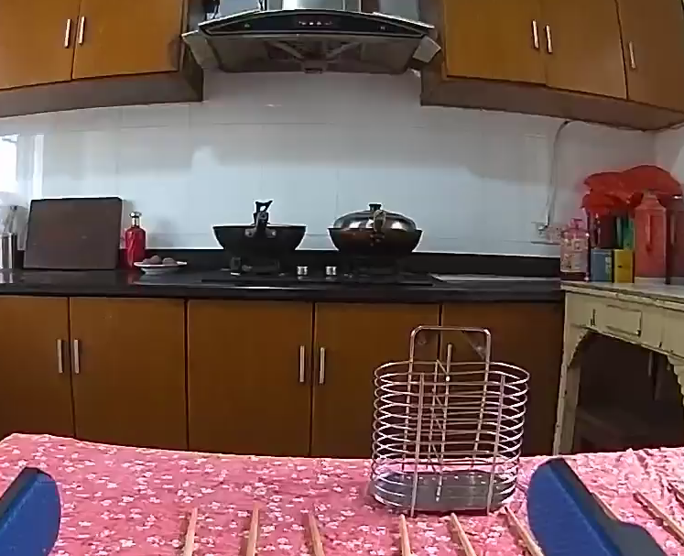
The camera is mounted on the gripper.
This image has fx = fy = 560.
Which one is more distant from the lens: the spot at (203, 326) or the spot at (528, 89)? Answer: The spot at (528, 89) is the farther one.
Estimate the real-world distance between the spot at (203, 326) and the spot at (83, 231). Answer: Close to 0.85 metres.
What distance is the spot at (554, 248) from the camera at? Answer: It's 2.30 metres away.
